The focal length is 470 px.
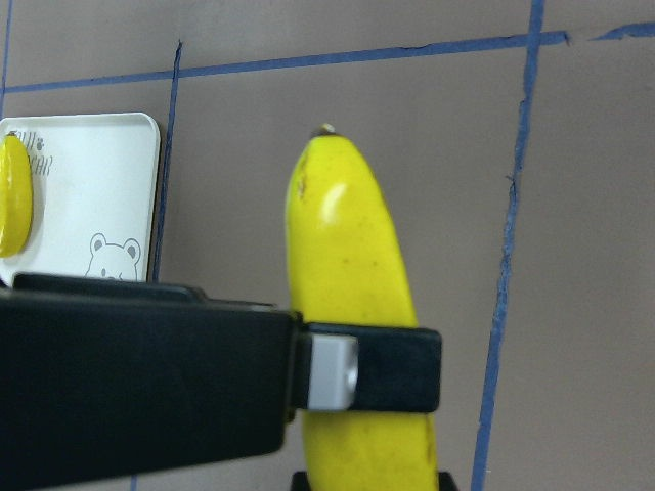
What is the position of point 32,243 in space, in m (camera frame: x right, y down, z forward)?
(-0.443, 0.000, 0.705)

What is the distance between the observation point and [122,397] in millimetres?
97

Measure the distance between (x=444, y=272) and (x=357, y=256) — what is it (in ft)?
0.945

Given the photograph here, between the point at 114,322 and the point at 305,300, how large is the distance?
50mm

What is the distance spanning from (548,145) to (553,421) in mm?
210

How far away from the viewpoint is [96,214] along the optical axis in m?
0.634

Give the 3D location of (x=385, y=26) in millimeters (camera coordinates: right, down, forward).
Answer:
(52, -200, 435)

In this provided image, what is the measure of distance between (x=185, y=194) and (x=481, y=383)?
37.9 cm

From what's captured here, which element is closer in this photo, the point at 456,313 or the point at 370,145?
the point at 456,313

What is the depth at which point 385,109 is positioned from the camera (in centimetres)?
43.2

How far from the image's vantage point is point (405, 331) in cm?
12.3

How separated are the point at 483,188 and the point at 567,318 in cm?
11.9

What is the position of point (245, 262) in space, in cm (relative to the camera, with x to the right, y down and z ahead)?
(-9.0, 2.0, 50.9)

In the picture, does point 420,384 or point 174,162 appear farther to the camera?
point 174,162

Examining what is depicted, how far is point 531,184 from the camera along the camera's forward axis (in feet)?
1.212

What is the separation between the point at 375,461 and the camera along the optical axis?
0.122m

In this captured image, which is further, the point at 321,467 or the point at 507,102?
the point at 507,102

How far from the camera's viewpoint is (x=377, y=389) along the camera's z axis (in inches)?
4.73

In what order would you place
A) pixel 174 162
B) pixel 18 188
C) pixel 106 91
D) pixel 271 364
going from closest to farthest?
pixel 271 364, pixel 174 162, pixel 106 91, pixel 18 188

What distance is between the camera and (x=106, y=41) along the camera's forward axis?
636 mm

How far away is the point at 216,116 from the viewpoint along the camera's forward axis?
53.5cm

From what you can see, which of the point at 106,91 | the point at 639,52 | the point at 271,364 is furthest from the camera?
the point at 106,91

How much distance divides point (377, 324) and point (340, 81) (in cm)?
37.6
